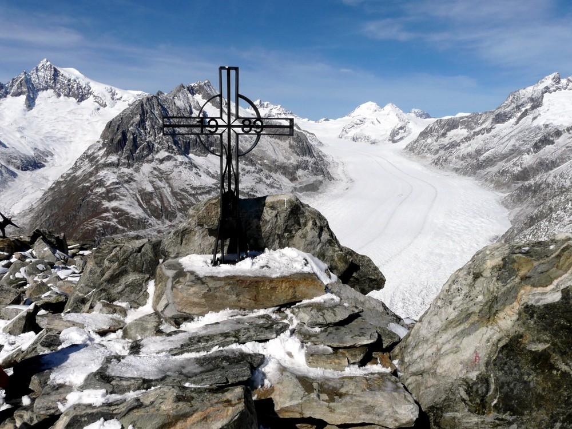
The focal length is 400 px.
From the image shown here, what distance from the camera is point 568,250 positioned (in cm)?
588

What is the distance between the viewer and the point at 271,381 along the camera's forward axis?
639 cm

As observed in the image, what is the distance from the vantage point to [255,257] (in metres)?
9.60

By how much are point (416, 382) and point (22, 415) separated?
6059 millimetres

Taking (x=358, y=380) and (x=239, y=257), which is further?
(x=239, y=257)

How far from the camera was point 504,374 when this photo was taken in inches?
225

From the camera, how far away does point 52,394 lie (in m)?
5.97

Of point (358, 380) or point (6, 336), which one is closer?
point (358, 380)

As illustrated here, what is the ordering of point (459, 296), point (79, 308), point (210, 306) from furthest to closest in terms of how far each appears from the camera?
point (79, 308) > point (210, 306) > point (459, 296)

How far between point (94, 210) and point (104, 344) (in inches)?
2719

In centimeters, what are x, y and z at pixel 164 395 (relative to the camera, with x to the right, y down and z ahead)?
(-166, 248, 541)

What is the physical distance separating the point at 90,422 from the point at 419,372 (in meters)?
4.97

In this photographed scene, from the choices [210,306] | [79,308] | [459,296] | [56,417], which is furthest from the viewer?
[79,308]

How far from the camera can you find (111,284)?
9.94 m

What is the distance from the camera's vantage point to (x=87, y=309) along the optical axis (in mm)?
9570

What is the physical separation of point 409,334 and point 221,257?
15.0ft

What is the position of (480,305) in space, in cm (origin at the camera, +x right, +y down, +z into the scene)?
(319, 149, 649)

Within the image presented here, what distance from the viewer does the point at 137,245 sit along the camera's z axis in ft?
35.5

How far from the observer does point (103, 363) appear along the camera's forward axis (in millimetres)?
6617

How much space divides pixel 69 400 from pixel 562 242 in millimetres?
7816

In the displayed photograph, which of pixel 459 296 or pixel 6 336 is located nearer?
pixel 459 296

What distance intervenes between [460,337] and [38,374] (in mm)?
6987

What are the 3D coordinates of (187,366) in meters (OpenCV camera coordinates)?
(-1.62, 2.51, 6.54)
